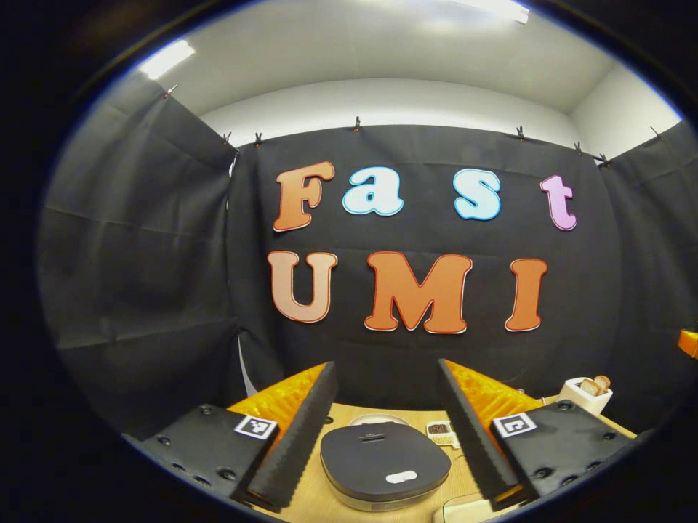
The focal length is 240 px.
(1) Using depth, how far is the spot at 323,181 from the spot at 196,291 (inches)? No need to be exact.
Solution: around 29 in
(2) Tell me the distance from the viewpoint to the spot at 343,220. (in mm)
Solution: around 867 mm
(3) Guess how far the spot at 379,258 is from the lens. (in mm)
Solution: around 802 mm
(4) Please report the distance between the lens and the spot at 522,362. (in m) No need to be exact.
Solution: around 0.63 m
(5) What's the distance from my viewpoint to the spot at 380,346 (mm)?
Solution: around 788 mm
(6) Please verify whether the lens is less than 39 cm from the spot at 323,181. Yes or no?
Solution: no
